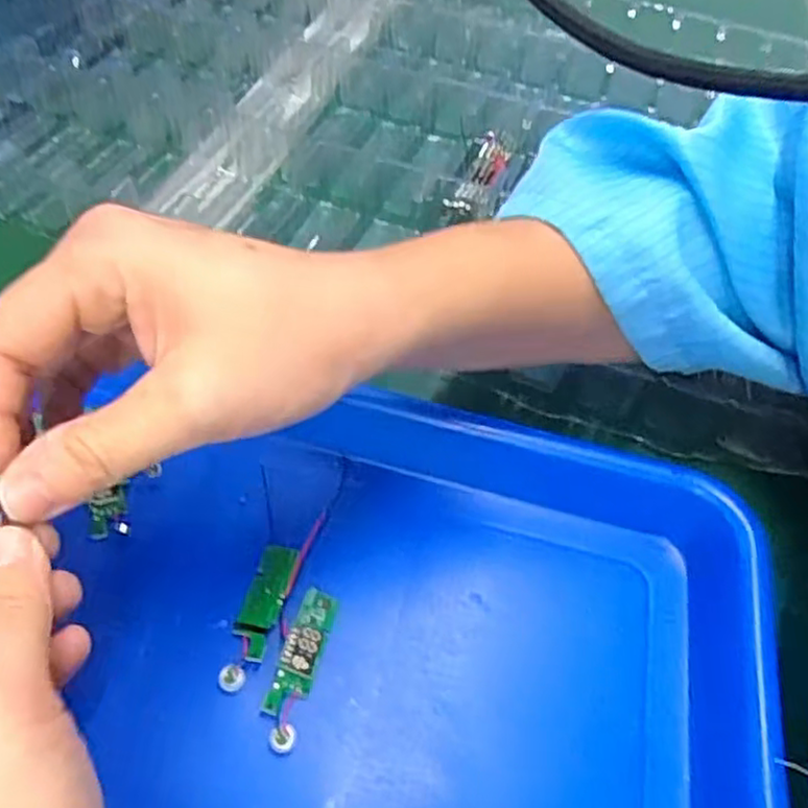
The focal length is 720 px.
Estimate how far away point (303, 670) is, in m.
0.231
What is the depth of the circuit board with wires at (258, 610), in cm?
24.2
